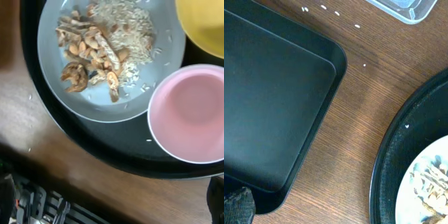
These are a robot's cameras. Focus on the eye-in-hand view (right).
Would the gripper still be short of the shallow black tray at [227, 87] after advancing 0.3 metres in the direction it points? no
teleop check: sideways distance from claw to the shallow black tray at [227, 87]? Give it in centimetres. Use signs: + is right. -14.9
